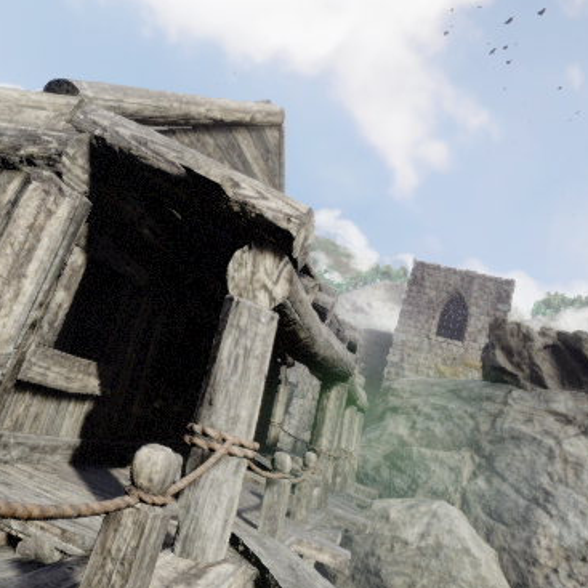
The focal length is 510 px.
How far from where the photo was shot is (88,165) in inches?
189

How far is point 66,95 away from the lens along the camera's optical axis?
491cm

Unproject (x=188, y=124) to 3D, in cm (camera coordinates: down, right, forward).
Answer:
(-228, -137, 678)

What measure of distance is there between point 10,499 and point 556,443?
37.8ft

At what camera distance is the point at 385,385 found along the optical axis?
1824 centimetres

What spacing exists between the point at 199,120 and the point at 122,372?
10.9ft

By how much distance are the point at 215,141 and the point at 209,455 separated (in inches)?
208

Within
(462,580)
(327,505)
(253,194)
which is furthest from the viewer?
(462,580)

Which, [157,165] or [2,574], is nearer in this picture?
[2,574]

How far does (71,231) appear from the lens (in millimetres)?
4514

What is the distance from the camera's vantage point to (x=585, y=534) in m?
10.1

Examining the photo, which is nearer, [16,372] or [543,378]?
[16,372]

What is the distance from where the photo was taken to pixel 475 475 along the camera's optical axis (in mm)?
12728

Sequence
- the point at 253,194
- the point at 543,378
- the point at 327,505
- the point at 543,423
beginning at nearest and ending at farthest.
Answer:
the point at 253,194 < the point at 327,505 < the point at 543,423 < the point at 543,378

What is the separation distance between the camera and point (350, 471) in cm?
1302

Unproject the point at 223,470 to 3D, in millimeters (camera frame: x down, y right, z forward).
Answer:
(1121, -432, 3570)

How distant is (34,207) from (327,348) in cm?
345

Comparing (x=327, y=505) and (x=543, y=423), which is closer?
(x=327, y=505)

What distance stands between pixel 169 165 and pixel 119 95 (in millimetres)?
1585

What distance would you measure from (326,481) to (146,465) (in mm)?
5834

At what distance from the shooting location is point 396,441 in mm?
15164

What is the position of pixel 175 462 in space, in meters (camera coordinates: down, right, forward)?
(0.74, -0.52, 2.50)

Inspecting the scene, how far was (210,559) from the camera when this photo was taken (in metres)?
3.44
